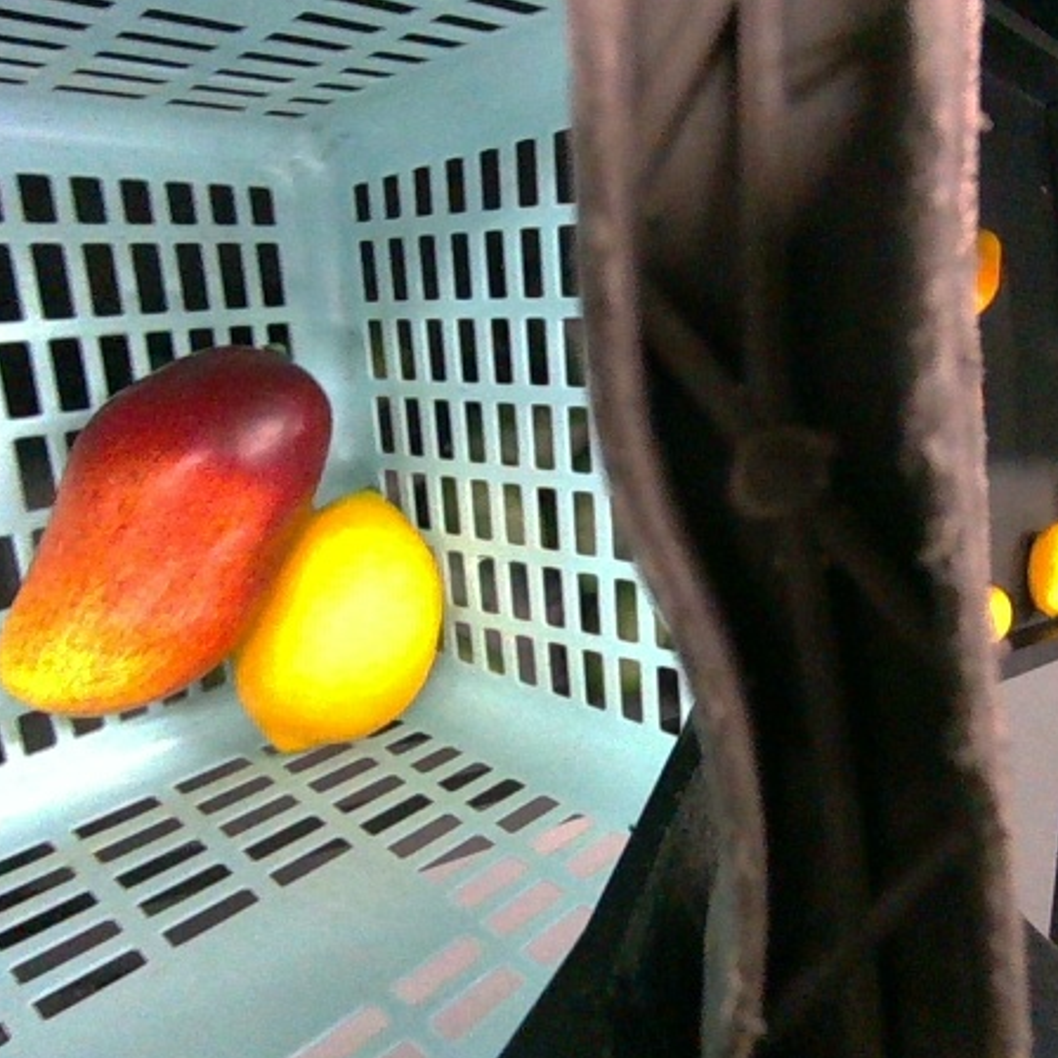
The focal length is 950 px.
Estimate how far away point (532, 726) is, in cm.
31.6
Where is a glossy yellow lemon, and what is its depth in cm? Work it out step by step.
Location: (338, 622)
Edges: (287, 752), (407, 519)
Apparent span = sqrt((407 - 287)^2 + (752 - 519)^2) = 262 px
Actual span ≈ 8.6 cm
Distance from the camera = focal length * actual span / apparent span = 950 * 8.6 / 262 = 31.2 cm
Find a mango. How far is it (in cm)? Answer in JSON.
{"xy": [164, 534], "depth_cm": 24.1}
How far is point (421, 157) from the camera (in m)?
0.299
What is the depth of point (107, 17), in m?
0.212
